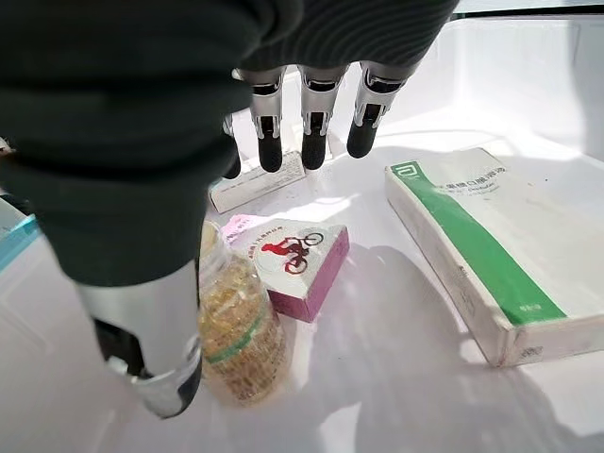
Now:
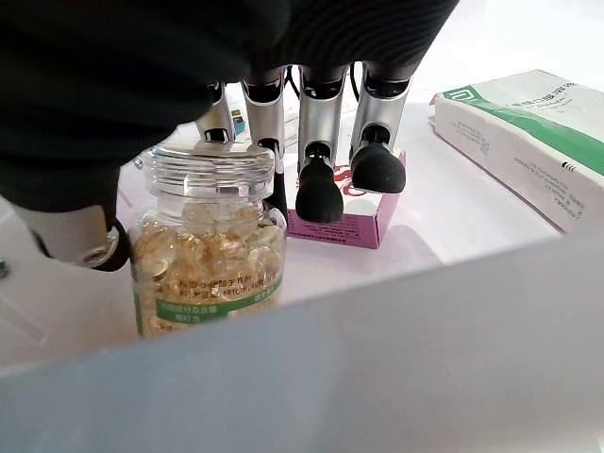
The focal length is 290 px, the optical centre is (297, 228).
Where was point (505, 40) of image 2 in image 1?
[474, 94]
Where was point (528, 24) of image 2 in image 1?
[494, 82]
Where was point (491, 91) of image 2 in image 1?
[433, 167]
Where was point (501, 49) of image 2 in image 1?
[470, 103]
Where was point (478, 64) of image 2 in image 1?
[447, 118]
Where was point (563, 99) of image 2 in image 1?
[492, 185]
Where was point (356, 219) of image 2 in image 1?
[289, 299]
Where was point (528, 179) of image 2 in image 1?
[442, 269]
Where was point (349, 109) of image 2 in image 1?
hidden
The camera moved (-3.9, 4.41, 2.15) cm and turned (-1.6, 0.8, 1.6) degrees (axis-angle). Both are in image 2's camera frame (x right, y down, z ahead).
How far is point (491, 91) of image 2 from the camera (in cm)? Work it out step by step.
Same point in image 1: (433, 167)
Lens distortion: small
Without the rotation = (433, 167) rotated by (1.6, -0.8, -1.6) degrees = (427, 155)
Disparity in x = 427 - 491 = -64 px
Pixels from centre = 427 - 297 = 130 px
Depth = (focal length × move right - pixels from centre × move ahead) / disparity = (290 × (-3.9) - 130 × 2.15) / (-64) = (-1131 - 279.5) / (-64) = -1410.5 / (-64) = 22.0 cm
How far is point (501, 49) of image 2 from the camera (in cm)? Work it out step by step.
Same point in image 1: (470, 103)
Lens distortion: small
Without the rotation = (470, 103) rotated by (1.6, -0.8, -1.6) degrees = (463, 90)
Disparity in y = 90 - 49 = 41 px
Pixels from centre = 90 - 228 = -138 px
Depth = (focal length × move down - pixels from centre × move ahead) / disparity = (290 × 4.41 - (-138) × 2.15) / 41 = (1278.9 - (-296.7)) / 41 = 1575.6 / 41 = 38.4 cm
